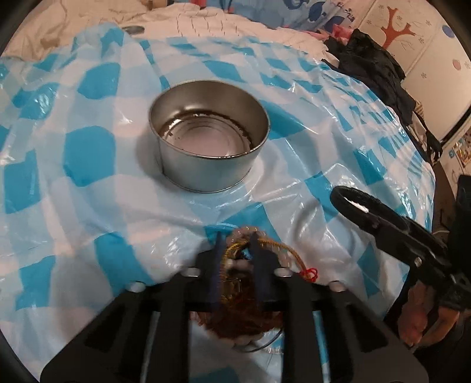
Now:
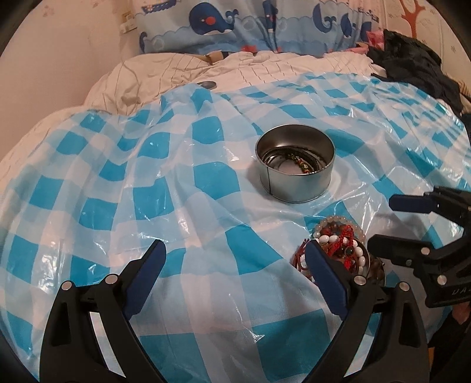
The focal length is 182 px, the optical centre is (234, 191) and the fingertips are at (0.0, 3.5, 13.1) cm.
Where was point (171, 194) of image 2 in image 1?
[39, 176]
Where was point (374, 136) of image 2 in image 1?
[319, 123]
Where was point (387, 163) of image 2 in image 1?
[327, 159]
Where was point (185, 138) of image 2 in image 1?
[69, 90]
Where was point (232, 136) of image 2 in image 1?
[128, 90]
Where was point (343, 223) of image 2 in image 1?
[260, 239]
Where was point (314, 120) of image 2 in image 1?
[243, 84]
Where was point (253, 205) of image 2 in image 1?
[129, 199]
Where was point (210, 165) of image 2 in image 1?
[86, 131]
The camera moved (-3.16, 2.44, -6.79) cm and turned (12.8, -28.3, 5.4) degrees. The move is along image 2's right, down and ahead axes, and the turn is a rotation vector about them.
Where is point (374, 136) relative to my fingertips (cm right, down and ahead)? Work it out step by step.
Match in image 1: (319, 123)
Lens distortion: too large to triangulate
Depth by eye ≈ 20.8 cm
Right of the camera ≈ 21.7 cm
Down from the camera ≈ -8.5 cm
From the fingertips = (right, down, depth) - fingertips = (21.7, -8.5, 20.8) - (0.0, 3.5, 13.1) = (21.7, -12.0, 7.7) cm
Between the fingers? no
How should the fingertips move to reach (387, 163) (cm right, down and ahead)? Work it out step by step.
Match in image 1: (327, 159)
Lens distortion: too large to triangulate
Depth by eye ≈ 19.5 cm
Right of the camera ≈ 22.6 cm
Down from the camera ≈ -4.1 cm
From the fingertips = (right, down, depth) - fingertips = (22.6, -4.1, 19.5) - (0.0, 3.5, 13.1) = (22.6, -7.6, 6.4) cm
Between the fingers? no
